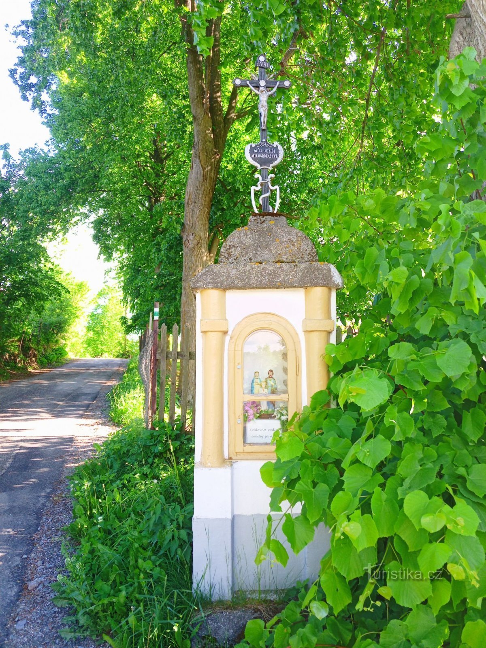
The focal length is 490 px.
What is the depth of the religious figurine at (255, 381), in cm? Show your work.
Opposite edges: (256, 371), (255, 394)
Physical size ≈ 17.8 cm
Size in the image = √((256 - 255)² + (394 - 371)²) = 23 px
Depth = focal length · physical size / size in the image = 490 · 17.8 / 23 = 379.2 cm
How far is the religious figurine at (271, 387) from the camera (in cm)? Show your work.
Opposite edges: (271, 369), (271, 410)
Physical size ≈ 31.4 cm
Size in the image = 410 - 369 = 41 px
Depth = focal length · physical size / size in the image = 490 · 31.4 / 41 = 375.3 cm
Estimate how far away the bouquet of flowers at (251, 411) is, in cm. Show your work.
Opposite edges: (249, 400), (249, 421)
Physical size ≈ 15.8 cm
Size in the image = 421 - 400 = 21 px
Depth = focal length · physical size / size in the image = 490 · 15.8 / 21 = 368.7 cm
